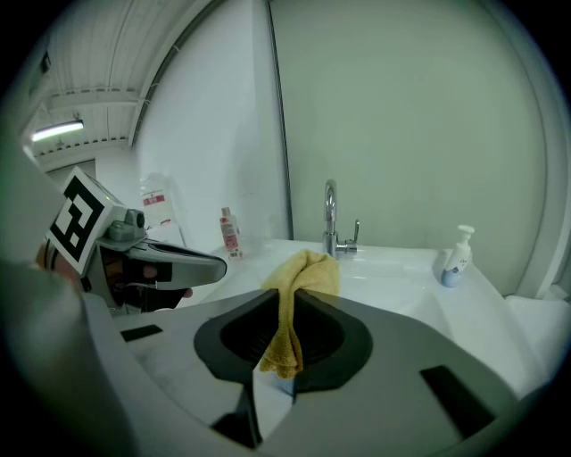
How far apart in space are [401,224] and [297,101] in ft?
2.295

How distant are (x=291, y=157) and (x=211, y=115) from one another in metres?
0.495

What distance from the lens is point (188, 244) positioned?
111.9 cm

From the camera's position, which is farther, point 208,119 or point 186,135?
point 186,135

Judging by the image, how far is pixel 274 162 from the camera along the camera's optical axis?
58.0 cm

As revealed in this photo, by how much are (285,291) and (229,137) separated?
0.677 m

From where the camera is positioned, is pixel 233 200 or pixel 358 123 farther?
pixel 233 200

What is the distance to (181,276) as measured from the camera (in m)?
0.105

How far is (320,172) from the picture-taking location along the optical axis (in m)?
0.551

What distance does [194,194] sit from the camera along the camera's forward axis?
0.797m

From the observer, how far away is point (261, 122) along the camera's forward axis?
0.478 m

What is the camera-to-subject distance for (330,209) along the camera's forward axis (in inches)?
9.74

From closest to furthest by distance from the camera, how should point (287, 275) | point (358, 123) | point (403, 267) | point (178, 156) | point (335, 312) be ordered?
1. point (335, 312)
2. point (287, 275)
3. point (403, 267)
4. point (358, 123)
5. point (178, 156)

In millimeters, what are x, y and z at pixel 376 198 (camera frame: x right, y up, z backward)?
(359, 108, -472)

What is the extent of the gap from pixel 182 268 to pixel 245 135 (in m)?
0.570

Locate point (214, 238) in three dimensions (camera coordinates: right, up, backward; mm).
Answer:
(-462, -84, -812)

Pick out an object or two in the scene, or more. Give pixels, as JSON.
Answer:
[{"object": "cloth", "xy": [308, 269]}]

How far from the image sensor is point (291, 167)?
1.990ft
